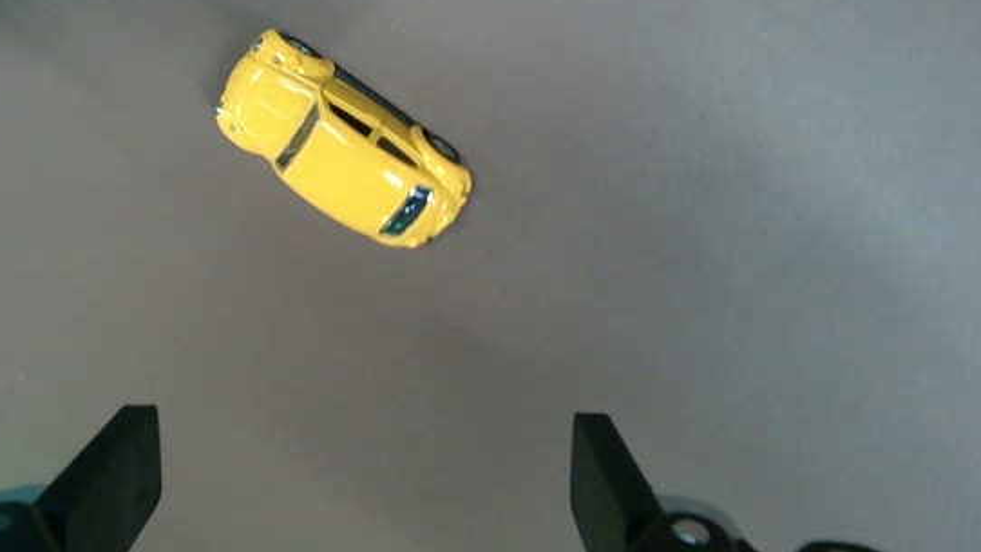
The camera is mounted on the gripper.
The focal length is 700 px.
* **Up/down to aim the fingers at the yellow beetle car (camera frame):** up
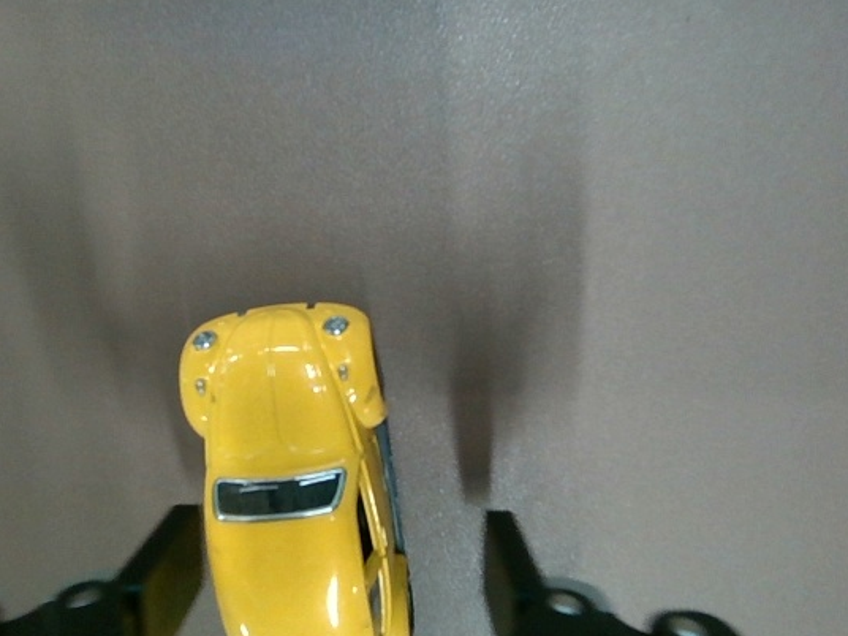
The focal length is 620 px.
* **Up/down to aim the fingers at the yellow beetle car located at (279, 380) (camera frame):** up
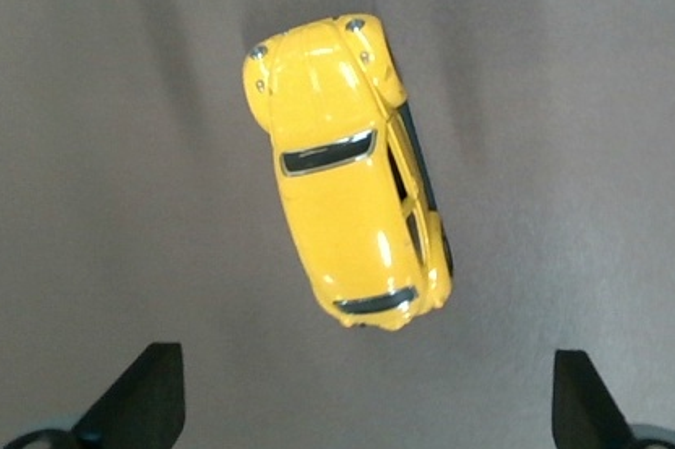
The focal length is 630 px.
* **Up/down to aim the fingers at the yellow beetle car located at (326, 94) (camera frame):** up
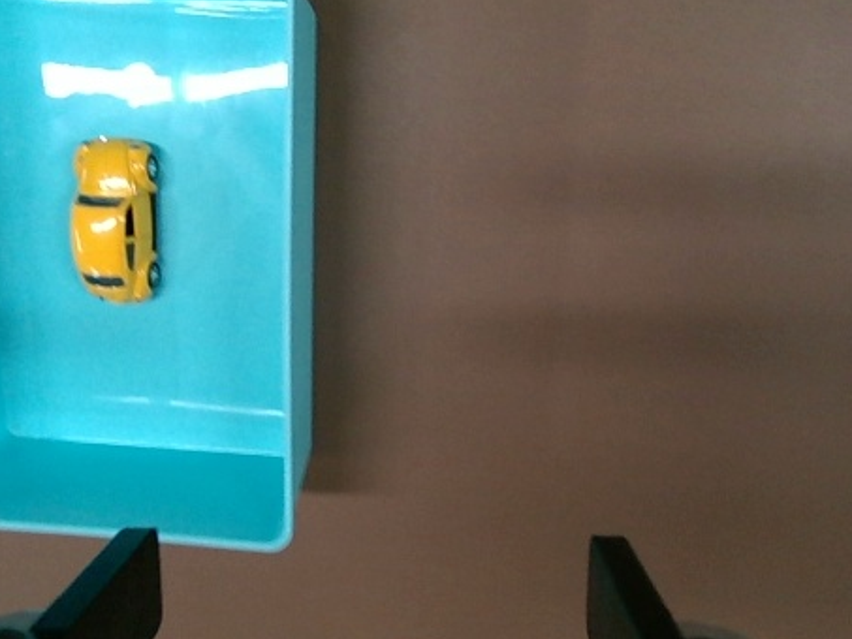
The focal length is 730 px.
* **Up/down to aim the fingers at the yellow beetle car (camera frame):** up
